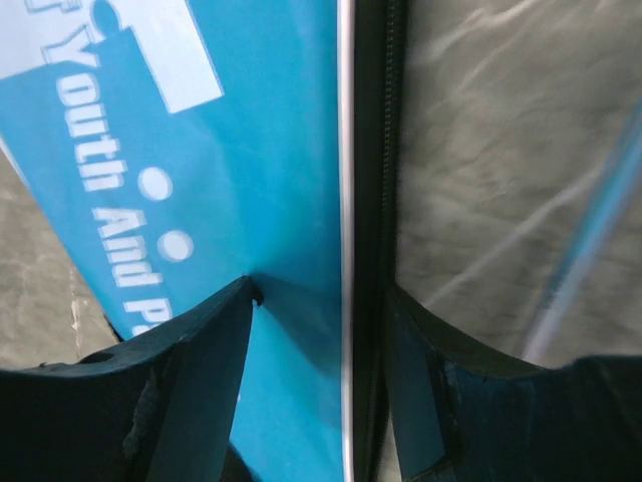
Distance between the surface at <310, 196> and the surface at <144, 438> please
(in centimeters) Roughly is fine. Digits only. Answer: 8
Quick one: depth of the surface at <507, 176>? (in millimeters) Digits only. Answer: 122
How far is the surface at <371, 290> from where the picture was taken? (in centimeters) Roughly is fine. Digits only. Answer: 15
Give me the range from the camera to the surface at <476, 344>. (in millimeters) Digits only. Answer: 85
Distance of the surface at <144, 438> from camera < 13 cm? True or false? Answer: True.
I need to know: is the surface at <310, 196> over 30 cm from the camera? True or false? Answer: False.
